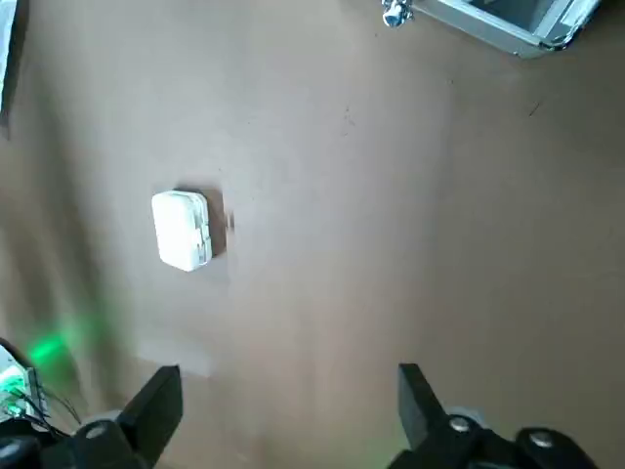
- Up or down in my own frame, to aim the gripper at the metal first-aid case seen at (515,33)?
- Up.
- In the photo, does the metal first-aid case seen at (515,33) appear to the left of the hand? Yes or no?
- no
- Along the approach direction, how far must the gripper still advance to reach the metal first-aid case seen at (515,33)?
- Approximately 0.128 m.
